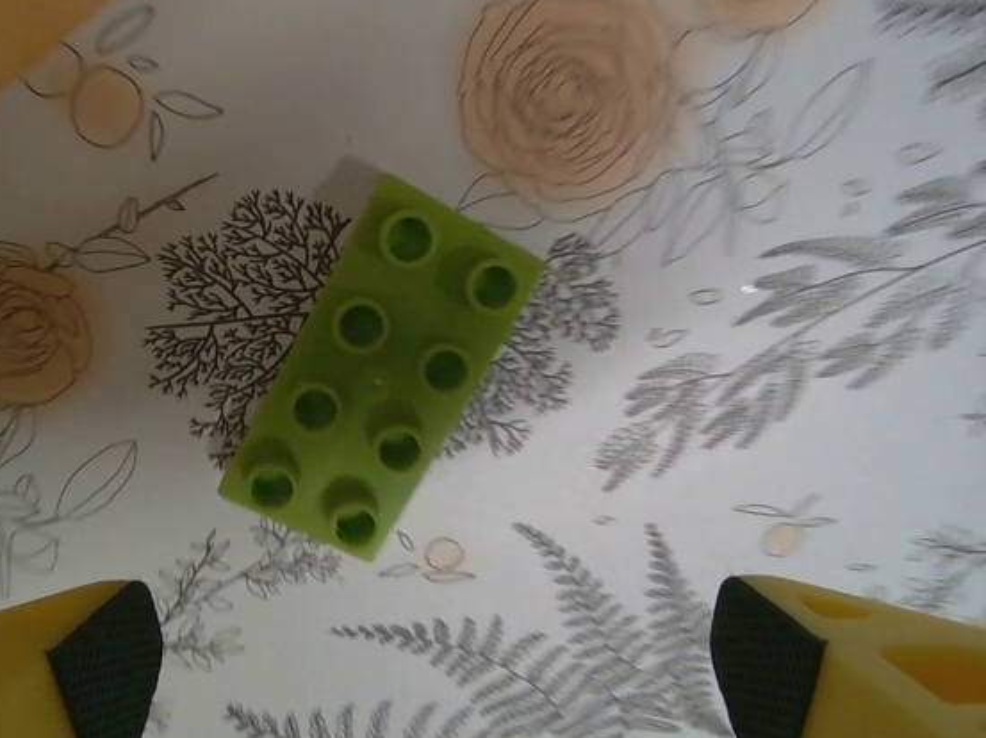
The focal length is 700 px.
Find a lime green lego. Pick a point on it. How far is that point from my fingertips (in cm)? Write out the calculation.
Where the fingertips would meet: pixel (434, 611), depth: about 9.4 cm
Lime green lego: pixel (425, 295), depth: about 11.6 cm
Forward = object depth - fingertip depth = 11.6 - 9.4 = 2.2 cm
Right of the fingertips: about -0.1 cm
Down from the fingertips: about -4.5 cm
Total distance = sqrt(forward^2 + right^2 + down^2) = sqrt(2.2^2 + (-0.1)^2 + (-4.5)^2) = 5.0 cm
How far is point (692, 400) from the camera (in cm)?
13.8
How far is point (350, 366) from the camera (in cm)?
11.9
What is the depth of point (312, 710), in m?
0.146
